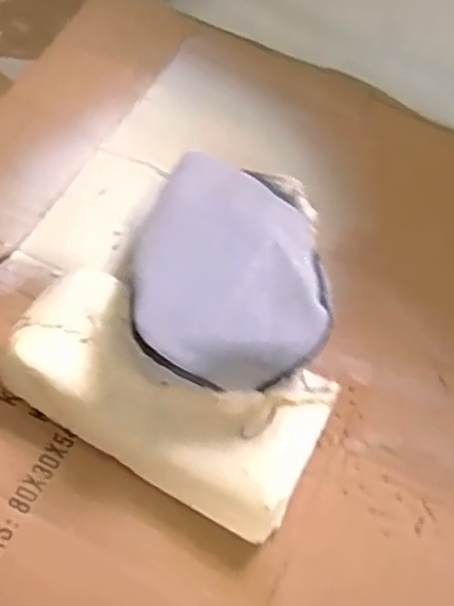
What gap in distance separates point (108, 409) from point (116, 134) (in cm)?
40.9

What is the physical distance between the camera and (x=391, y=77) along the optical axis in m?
0.982

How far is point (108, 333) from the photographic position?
2.113 feet

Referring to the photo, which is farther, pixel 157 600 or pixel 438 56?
pixel 438 56

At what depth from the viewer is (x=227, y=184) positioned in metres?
0.701

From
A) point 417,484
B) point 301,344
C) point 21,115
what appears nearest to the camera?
point 301,344

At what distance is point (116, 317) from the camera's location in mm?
654

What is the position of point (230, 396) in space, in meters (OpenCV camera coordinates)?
(0.003, 0.081, 0.615)

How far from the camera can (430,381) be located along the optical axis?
68.3 centimetres

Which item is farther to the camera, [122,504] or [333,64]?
[333,64]

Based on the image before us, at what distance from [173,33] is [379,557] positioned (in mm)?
708

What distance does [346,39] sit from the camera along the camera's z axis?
0.989m

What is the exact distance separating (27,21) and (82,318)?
2.354 ft

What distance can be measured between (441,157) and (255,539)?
0.558 metres

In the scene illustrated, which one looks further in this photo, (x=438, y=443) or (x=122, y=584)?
(x=438, y=443)

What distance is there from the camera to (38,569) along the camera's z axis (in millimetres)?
576

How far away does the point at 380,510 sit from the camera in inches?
24.48

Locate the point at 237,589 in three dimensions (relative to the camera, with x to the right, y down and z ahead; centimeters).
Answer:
(0.8, 23.6, 58.3)

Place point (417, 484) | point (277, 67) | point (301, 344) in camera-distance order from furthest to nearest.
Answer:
point (277, 67), point (417, 484), point (301, 344)

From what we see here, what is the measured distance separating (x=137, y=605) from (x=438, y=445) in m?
0.299

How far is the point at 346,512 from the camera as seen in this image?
62.2 centimetres

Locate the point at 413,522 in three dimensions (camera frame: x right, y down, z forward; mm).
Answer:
(161, 190, 612)

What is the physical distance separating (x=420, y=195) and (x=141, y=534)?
0.529m
